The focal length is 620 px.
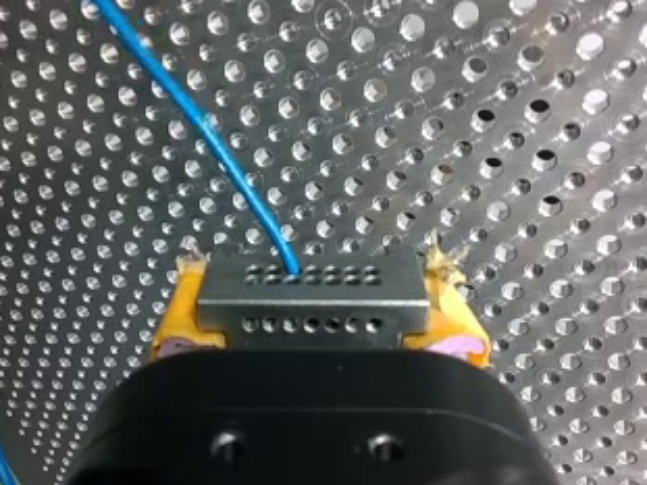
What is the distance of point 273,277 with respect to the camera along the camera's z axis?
123 mm

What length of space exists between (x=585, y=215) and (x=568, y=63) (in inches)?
2.43

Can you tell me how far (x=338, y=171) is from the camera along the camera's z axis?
279 millimetres

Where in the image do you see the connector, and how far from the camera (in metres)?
[308, 317], 0.118 metres

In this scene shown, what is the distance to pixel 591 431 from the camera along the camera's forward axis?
308mm

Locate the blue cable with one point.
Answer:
[206,128]

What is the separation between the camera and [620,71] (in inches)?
8.75

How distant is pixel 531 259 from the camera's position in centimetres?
27.0

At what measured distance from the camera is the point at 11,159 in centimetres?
34.2

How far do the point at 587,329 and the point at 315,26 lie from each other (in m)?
0.176

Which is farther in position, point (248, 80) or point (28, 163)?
point (28, 163)

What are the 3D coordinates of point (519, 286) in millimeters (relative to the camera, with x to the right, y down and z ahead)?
(87, 19, 279)

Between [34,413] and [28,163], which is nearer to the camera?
[28,163]

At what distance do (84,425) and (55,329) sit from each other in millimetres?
94

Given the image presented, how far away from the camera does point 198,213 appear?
31.7 cm

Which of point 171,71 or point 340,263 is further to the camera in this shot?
point 171,71

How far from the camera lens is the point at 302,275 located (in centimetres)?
12.3

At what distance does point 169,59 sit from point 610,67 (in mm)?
181

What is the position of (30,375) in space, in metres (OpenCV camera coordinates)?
(-0.213, 0.097, 0.450)
